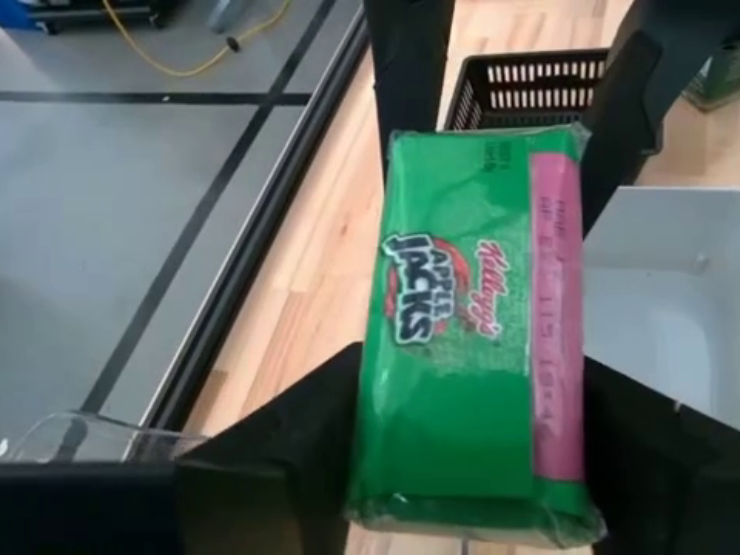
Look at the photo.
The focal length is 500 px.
Seen from the camera, the spot at pixel (191, 302) lies at a depth of 162.0 centimeters.
Of the spot at pixel (343, 245) and the spot at pixel (37, 122), the lower depth value goes to the spot at pixel (343, 245).
The spot at pixel (483, 114) has a depth from the camera of 44.4 centimeters.
Measured from the camera, the farther of the spot at pixel (614, 224) and the spot at pixel (420, 87) is the spot at pixel (614, 224).
The camera sees the spot at pixel (16, 117) at a depth of 256.6 centimeters.
